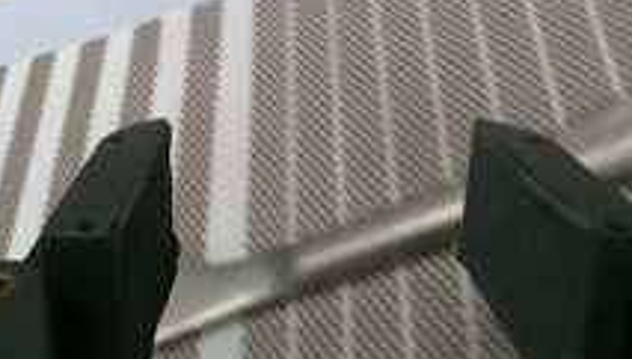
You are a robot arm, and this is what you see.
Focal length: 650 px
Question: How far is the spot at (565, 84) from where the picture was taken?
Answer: Approximately 15.2 centimeters

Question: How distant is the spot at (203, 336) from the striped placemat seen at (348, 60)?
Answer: Approximately 8.2 centimeters

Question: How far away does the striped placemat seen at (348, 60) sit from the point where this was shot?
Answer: Approximately 17.7 centimeters

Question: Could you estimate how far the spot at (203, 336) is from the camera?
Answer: Approximately 15.4 centimeters

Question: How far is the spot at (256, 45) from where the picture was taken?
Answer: Approximately 19.2 centimeters

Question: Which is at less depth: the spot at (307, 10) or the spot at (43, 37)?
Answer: The spot at (307, 10)

